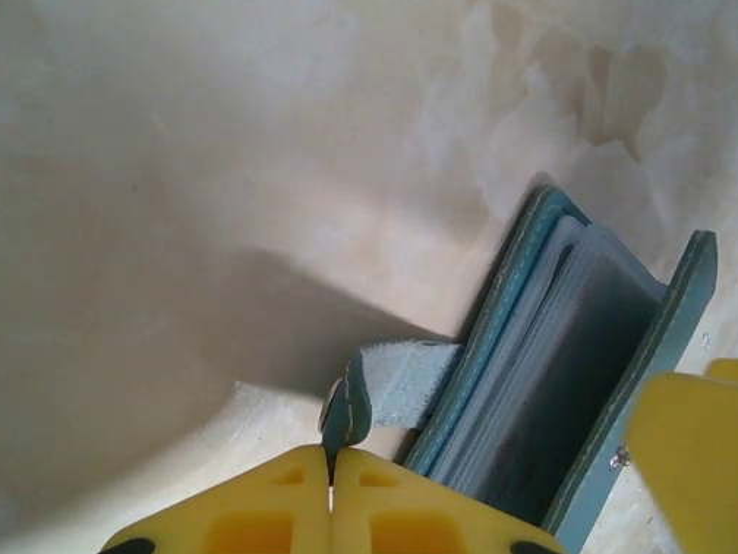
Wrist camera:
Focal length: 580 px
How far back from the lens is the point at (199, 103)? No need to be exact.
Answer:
Approx. 8cm
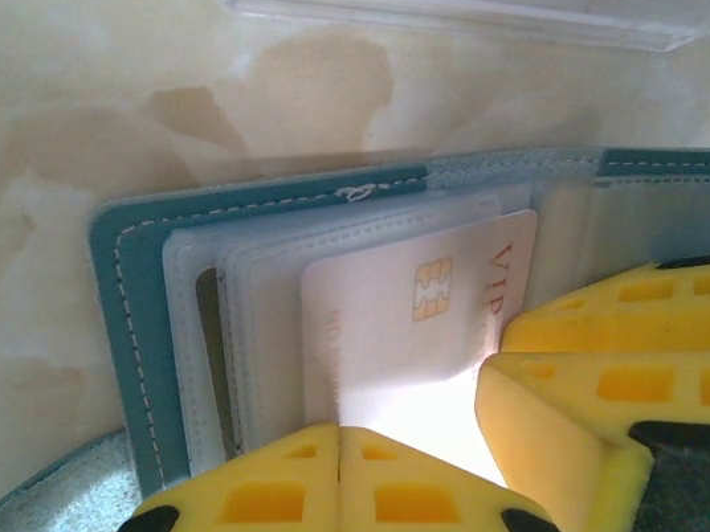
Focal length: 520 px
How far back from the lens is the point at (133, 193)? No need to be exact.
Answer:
Approx. 8cm
